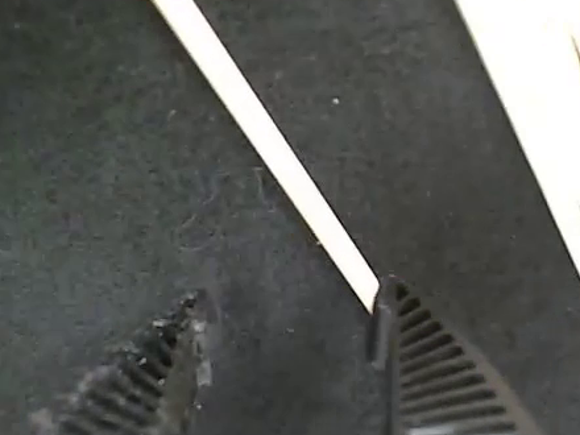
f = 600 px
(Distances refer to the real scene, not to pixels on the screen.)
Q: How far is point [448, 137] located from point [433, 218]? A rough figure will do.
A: approximately 2 cm
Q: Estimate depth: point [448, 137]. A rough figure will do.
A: approximately 13 cm
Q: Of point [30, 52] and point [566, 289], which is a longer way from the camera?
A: point [566, 289]
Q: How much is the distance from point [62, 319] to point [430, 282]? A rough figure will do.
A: approximately 8 cm
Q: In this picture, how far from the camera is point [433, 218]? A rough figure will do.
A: approximately 14 cm
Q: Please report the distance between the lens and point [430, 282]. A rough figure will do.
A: approximately 14 cm
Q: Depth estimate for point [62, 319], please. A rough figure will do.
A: approximately 13 cm
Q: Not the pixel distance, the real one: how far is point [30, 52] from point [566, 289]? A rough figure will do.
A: approximately 13 cm
